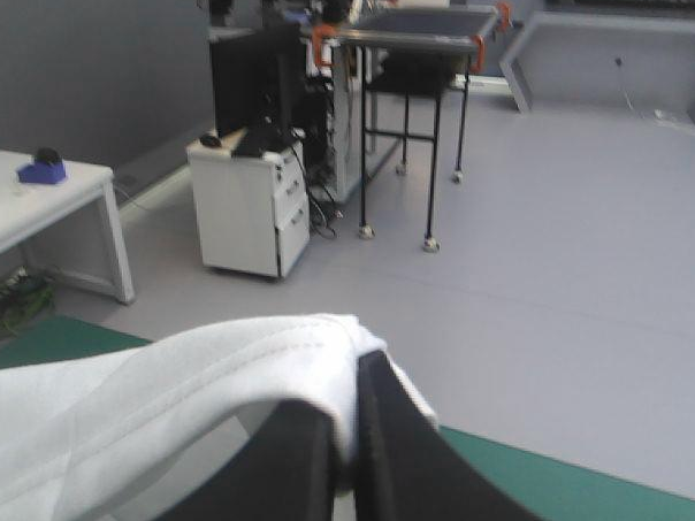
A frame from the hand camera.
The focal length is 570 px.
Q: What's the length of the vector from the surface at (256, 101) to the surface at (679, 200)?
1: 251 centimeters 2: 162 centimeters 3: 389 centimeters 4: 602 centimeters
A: 1: 251 centimeters
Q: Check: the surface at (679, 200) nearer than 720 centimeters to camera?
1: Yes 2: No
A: 1: Yes
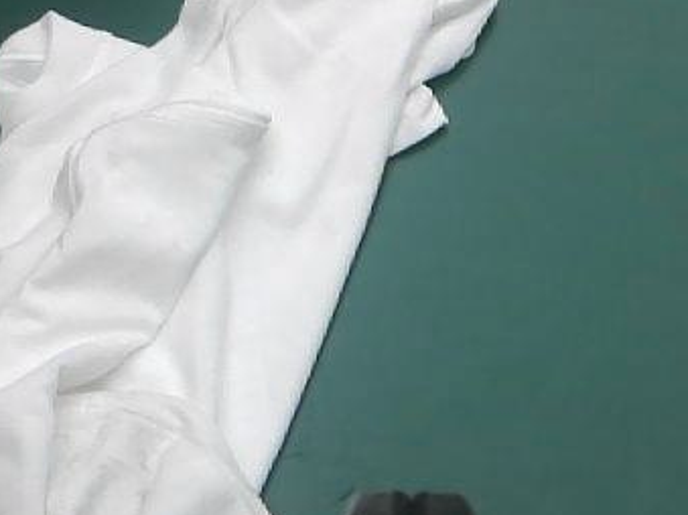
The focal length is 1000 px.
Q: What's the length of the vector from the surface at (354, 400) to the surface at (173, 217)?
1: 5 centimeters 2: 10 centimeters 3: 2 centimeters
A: 2: 10 centimeters
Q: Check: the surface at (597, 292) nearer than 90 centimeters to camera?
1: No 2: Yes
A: 2: Yes
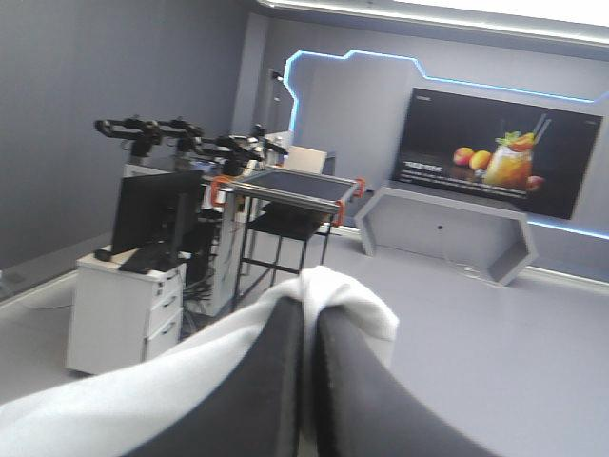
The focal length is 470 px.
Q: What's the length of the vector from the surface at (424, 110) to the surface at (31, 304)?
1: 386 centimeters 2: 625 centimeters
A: 1: 386 centimeters
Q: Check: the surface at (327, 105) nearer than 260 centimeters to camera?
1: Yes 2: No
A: 2: No
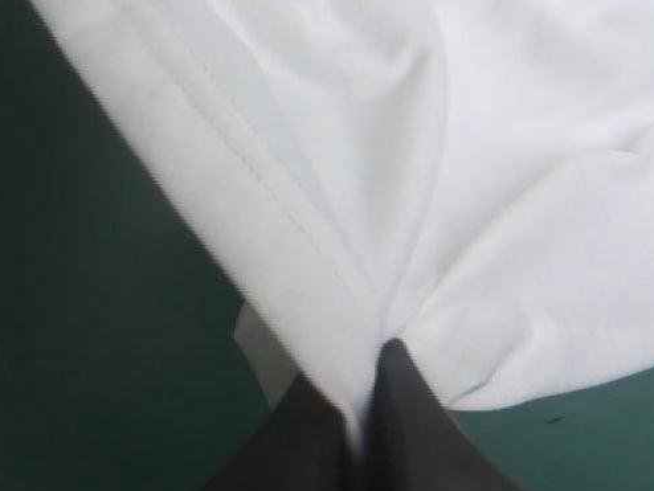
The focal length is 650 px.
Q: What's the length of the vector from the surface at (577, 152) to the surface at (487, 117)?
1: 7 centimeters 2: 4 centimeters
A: 2: 4 centimeters
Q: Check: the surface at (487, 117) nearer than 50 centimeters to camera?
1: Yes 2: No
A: 1: Yes
